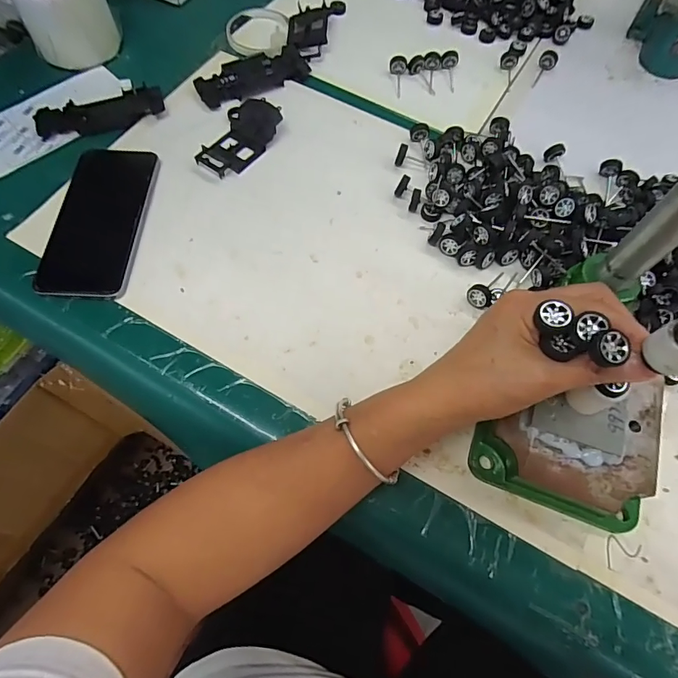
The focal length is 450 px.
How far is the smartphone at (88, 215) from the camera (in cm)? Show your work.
Edges: (116, 150), (76, 297)
Physical size across the line of sight ~ 13.6 cm
Size in the image = sqrt((116 - 76)**2 + (297 - 150)**2) = 152 px
Distance from the camera = focal length * physical size / size in the image = 450 * 13.6 / 152 = 40.3 cm
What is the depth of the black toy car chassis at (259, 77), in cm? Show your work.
Edges: (198, 94), (305, 59)
Physical size across the line of sight ~ 12.4 cm
Size in the image = sqrt((305 - 198)**2 + (94 - 59)**2) = 113 px
Distance from the camera = focal length * physical size / size in the image = 450 * 12.4 / 113 = 49.4 cm
